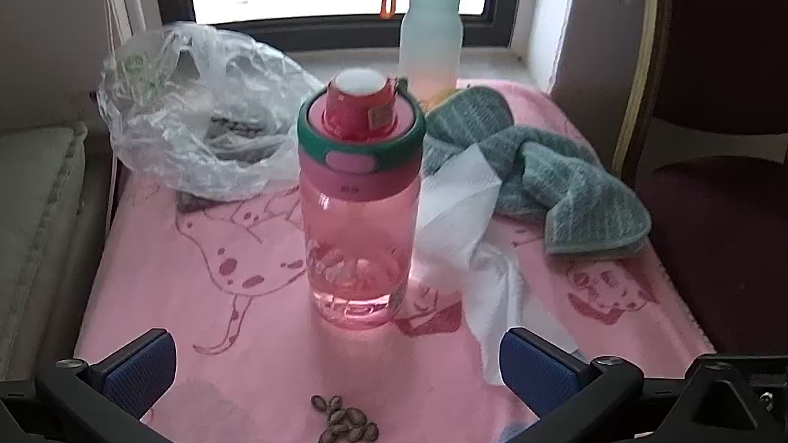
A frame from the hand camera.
Side to side, the width of the pink bottle is about 2.7 in.
The camera's distance to the pink bottle comes out to 10.4 in.
The scene depth at the pink printed cloth is 15.2 in.
